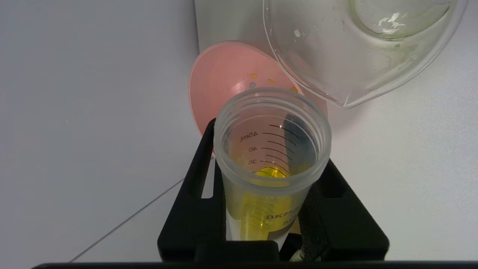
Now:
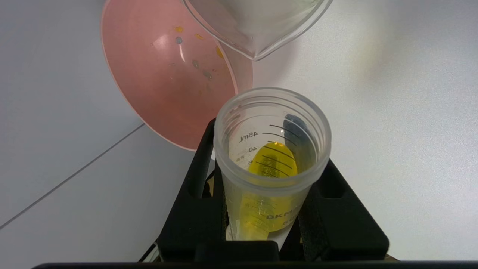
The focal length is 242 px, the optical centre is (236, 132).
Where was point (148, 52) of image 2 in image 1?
[225, 96]
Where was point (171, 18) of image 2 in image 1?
[248, 67]
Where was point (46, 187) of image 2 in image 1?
[127, 213]
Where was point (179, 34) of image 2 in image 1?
[253, 80]
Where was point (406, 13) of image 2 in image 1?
out of view
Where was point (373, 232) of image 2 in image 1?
on the gripper
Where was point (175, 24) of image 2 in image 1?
[251, 71]
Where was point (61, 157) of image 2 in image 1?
[142, 187]
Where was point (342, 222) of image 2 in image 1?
on the gripper
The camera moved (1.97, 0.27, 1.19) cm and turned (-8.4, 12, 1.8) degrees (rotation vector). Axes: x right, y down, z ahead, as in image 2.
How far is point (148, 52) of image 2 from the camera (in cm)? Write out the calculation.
Match in image 1: (225, 96)
Lens distortion: small
Without the rotation = (225, 96) rotated by (8.4, -12, -1.8) degrees = (170, 58)
Shift in x = 170 − 148 = 22 px
Pixels from centre = 170 − 236 = -66 px
Depth = (focal length × move right − pixels from centre × move ahead) ÷ shift = (242 × 1.97 − (-66) × 1.19) ÷ 22 = (476.74 − (-78.54)) ÷ 22 = 555.28 ÷ 22 = 25.2 cm
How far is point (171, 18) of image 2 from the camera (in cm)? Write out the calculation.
Match in image 1: (248, 67)
Lens distortion: small
Without the rotation = (248, 67) rotated by (8.4, -12, -1.8) degrees = (193, 26)
Shift in x = 193 − 171 = 22 px
Pixels from centre = 193 − 236 = -43 px
Depth = (focal length × move right − pixels from centre × move ahead) ÷ shift = (242 × 1.97 − (-43) × 1.19) ÷ 22 = (476.74 − (-51.17)) ÷ 22 = 527.91 ÷ 22 = 24.0 cm
